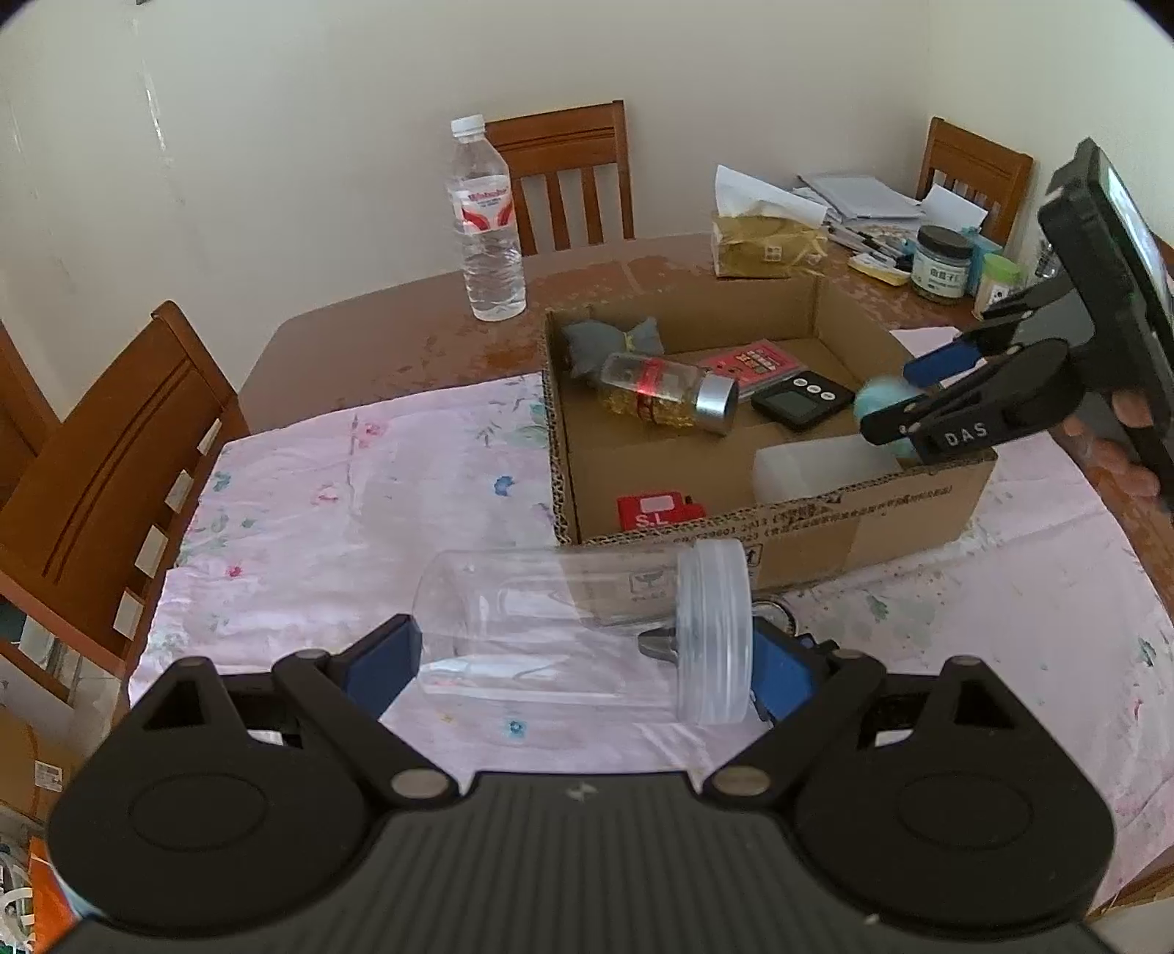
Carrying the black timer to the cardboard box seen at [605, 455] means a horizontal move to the left in the frame.
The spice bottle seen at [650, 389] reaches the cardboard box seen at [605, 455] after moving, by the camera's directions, 3.0 centimeters left, 4.4 centimeters down and 0.9 centimeters forward.
